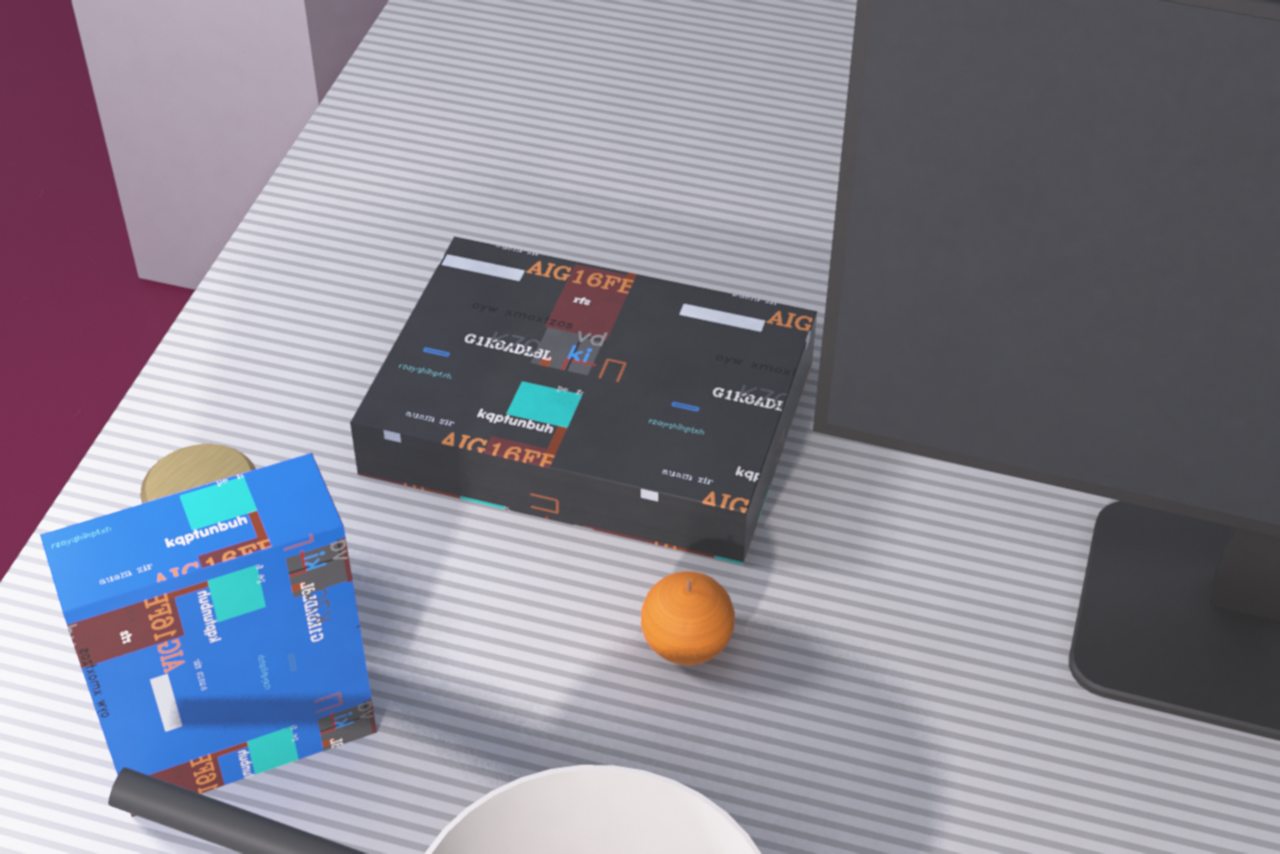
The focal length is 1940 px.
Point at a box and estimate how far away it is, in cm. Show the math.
Position in the image: (589, 398)
Edges: (392, 347), (785, 439)
Span in pixels = sqrt((785 - 392)**2 + (439 - 347)**2) = 404 px
Real span ~ 28.8 cm
Depth = focal length * real span / span in pixels = 1940 * 28.8 / 404 = 138.3 cm
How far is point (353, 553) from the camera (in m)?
1.326
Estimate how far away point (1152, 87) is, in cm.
101.3
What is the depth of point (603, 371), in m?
1.371
